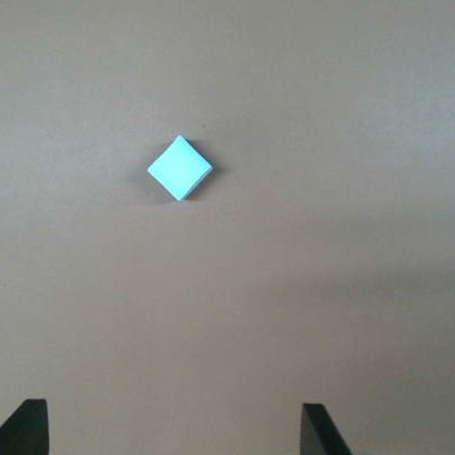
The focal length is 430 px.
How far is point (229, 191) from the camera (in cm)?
61.1
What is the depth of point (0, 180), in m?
0.62
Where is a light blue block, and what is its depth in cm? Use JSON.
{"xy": [180, 169], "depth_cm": 54.9}
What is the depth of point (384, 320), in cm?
63.5
